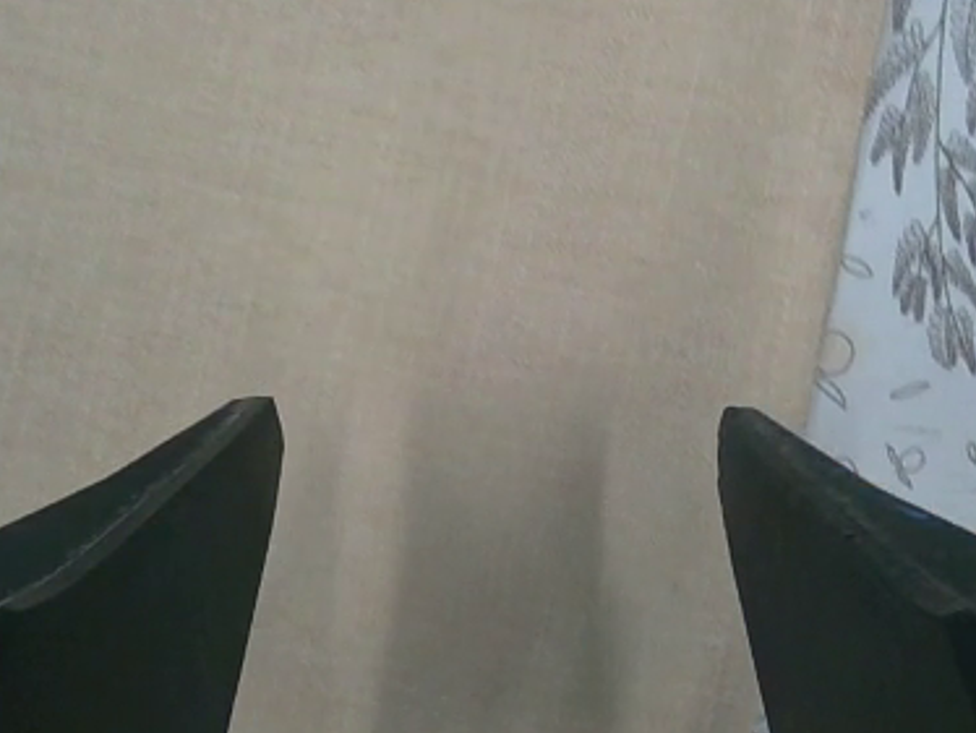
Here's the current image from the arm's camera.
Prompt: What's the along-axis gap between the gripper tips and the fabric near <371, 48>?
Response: 8.8 centimeters

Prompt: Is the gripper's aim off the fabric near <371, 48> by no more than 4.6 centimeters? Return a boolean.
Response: true

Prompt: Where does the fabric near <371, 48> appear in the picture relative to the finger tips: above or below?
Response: above

